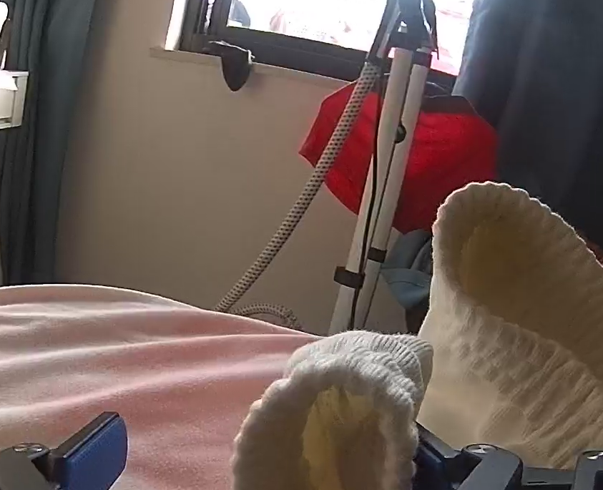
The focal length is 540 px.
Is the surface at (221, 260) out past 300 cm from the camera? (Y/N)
N
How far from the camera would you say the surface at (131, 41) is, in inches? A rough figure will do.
56 in
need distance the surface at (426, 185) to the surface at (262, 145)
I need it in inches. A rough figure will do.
21 in
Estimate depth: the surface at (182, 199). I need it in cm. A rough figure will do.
149 cm
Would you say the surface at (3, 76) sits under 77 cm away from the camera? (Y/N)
N
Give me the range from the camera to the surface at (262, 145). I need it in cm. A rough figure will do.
143 cm
